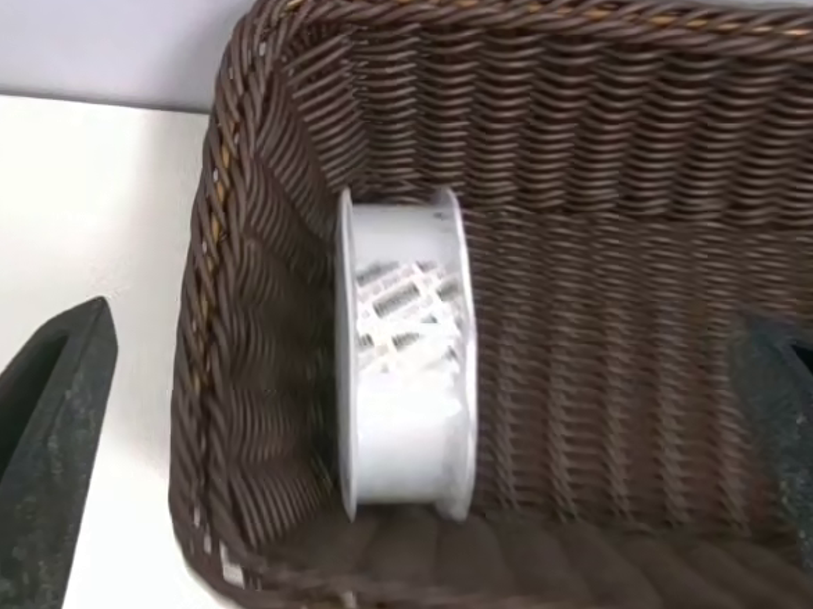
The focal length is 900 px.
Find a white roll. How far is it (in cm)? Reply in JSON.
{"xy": [403, 357], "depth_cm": 24.7}
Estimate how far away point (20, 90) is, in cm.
40.0
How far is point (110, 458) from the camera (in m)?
0.361
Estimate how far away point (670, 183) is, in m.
0.351
